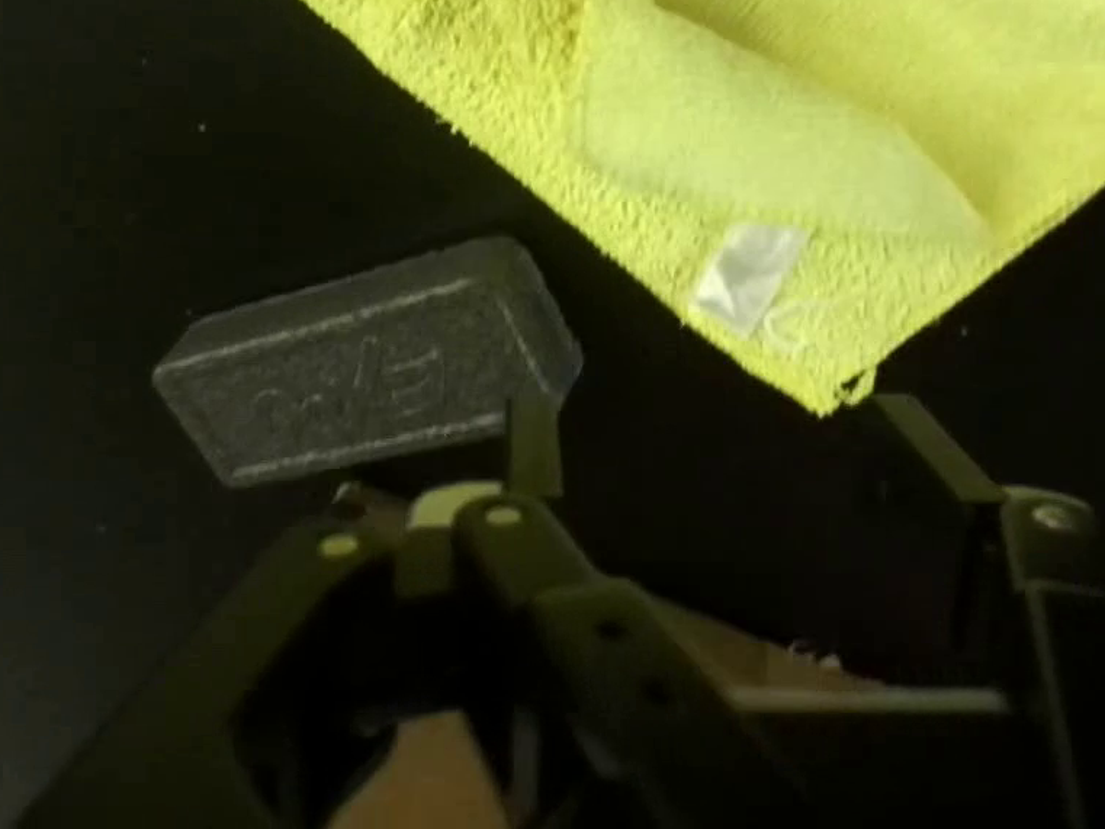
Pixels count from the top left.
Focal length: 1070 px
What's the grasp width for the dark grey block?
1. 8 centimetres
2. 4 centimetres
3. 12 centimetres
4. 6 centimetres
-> 4
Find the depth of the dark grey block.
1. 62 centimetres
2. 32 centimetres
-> 2
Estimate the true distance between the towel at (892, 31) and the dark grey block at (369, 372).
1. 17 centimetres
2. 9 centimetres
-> 1
